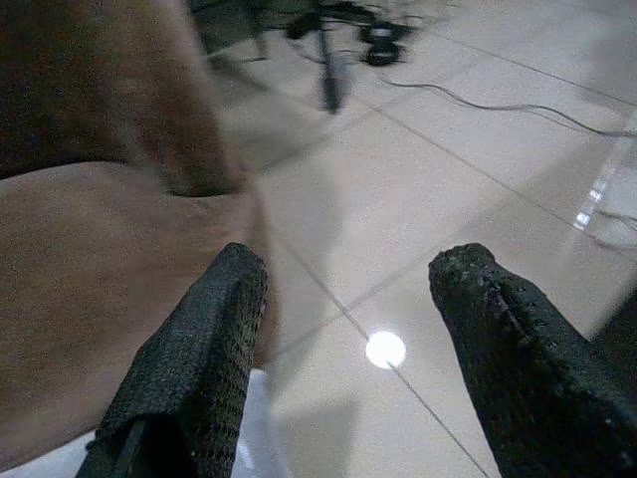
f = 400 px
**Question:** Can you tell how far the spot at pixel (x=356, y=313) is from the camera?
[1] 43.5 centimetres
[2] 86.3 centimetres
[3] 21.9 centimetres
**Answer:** 2

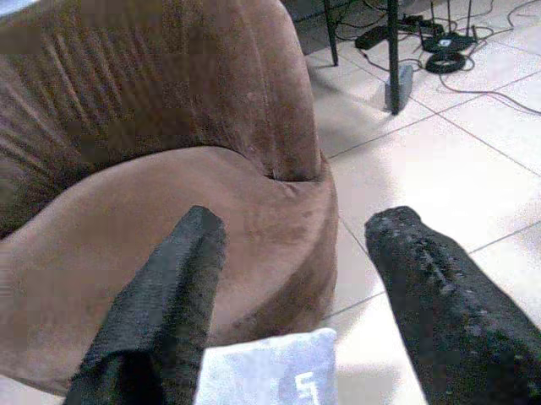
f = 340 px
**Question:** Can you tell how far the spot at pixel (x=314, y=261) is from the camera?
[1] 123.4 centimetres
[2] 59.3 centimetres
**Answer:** 2

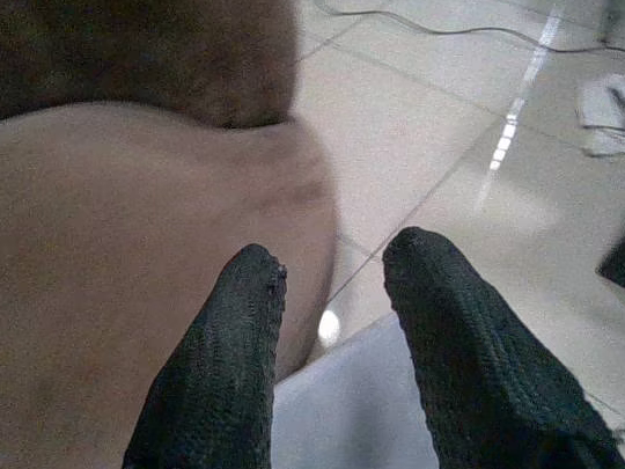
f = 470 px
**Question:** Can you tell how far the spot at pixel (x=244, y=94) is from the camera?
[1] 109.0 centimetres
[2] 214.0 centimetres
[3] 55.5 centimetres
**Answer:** 3

